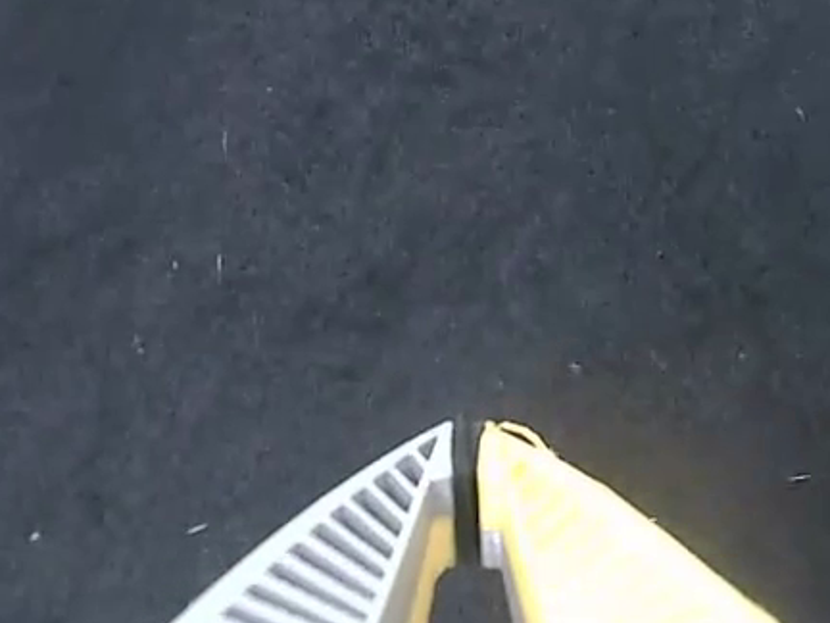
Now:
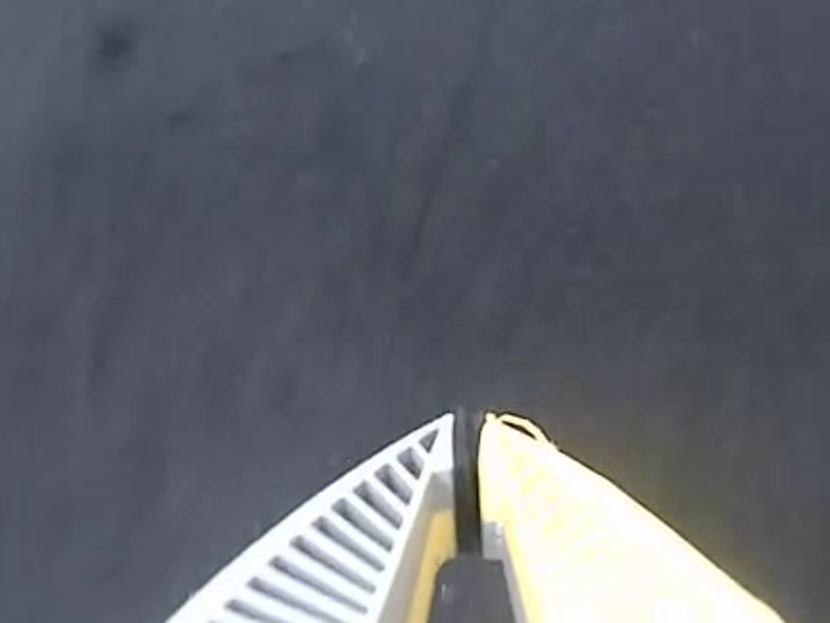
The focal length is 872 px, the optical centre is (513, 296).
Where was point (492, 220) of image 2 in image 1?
[777, 169]
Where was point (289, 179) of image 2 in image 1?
[590, 48]
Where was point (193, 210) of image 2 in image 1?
[489, 44]
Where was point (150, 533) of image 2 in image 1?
[378, 354]
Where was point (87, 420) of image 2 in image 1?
[343, 219]
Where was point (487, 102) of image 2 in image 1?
[805, 42]
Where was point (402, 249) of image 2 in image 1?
[681, 164]
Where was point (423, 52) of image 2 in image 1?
out of view
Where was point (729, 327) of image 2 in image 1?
out of view
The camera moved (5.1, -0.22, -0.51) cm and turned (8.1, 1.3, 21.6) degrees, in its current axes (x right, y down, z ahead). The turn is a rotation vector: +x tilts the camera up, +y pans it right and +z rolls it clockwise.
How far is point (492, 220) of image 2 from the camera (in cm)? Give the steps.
In image 1: (777, 169)
Lens distortion: small
Without the rotation = (777, 169) rotated by (-8.1, -1.3, -21.6) degrees = (711, 208)
Shift in x = 711 - 492 = 219 px
Pixels from centre = 711 - 513 = 198 px
Depth = (focal length × move right - pixels from centre × move ahead) / shift = (872 × 5.1 - 198 × (-0.51)) / 219 = (4447.2 - (-100.98)) / 219 = 4548.18 / 219 = 20.8 cm
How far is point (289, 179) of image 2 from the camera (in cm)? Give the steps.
In image 1: (590, 48)
Lens distortion: small
Without the rotation = (590, 48) rotated by (-8.1, -1.3, -21.6) degrees = (497, 167)
Shift in x = 497 - 289 = 208 px
Pixels from centre = 497 - 513 = -16 px
Depth = (focal length × move right - pixels from centre × move ahead) / shift = (872 × 5.1 - (-16) × (-0.51)) / 208 = (4447.2 - 8.16) / 208 = 4439.04 / 208 = 21.3 cm
